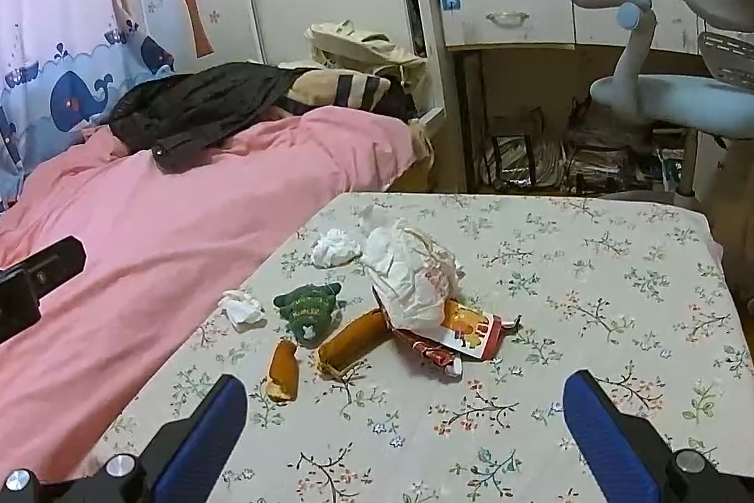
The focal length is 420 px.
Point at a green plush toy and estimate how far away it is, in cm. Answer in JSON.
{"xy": [311, 311], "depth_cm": 34.9}
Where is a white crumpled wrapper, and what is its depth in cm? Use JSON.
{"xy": [411, 273], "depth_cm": 30.2}
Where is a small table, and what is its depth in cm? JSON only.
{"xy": [539, 286], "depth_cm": 37.0}
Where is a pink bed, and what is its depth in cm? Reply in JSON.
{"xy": [149, 246], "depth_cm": 42.1}
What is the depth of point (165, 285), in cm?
39.1
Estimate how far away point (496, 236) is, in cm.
45.6
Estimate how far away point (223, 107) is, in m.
0.839
